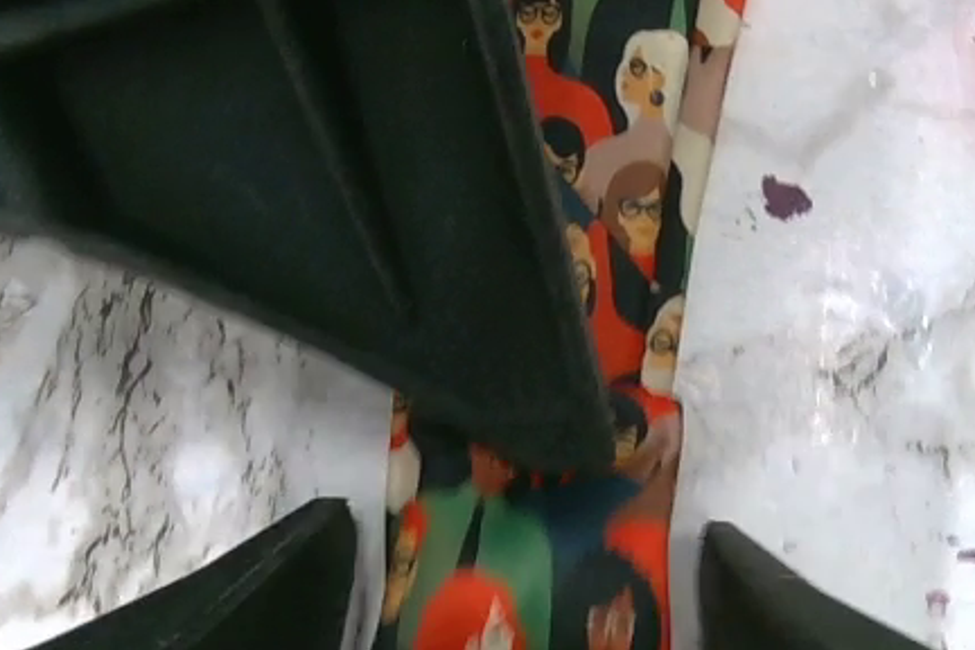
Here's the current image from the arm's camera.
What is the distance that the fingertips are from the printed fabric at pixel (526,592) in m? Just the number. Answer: 0.035
